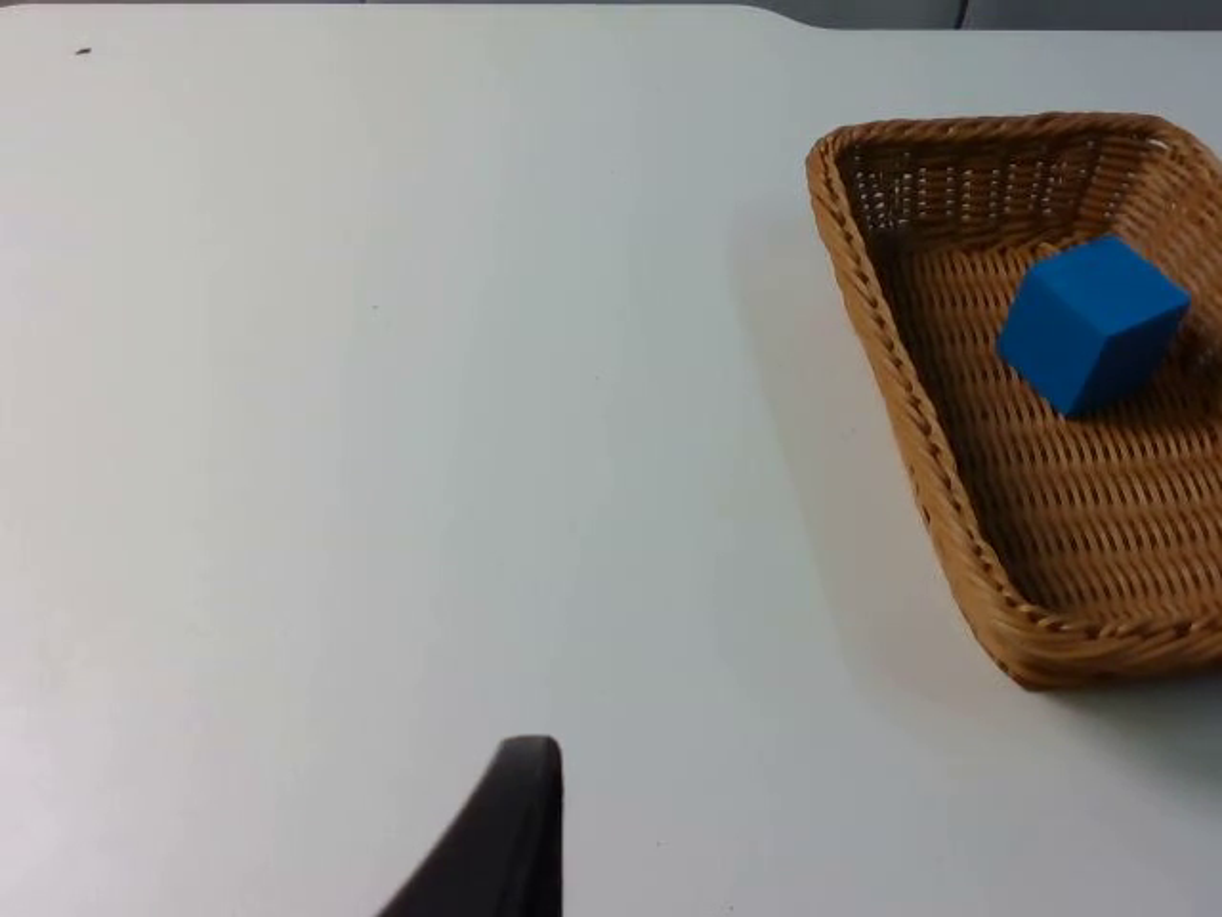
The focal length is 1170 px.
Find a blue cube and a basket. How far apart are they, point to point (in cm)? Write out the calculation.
Blue cube: at (1089, 321), depth: about 48.8 cm
Basket: at (917, 440), depth: about 44.7 cm
Difference in the image plane: about 9.5 cm
Depth difference = 48.8 - 44.7 = 4.1 cm
Straight-line distance = sqrt(difference in the image plane^2 + depth difference^2) = sqrt(9.5^2 + 4.1^2) = 10.3 cm
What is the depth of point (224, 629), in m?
0.453
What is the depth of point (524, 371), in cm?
54.5
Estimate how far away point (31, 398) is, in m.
0.524
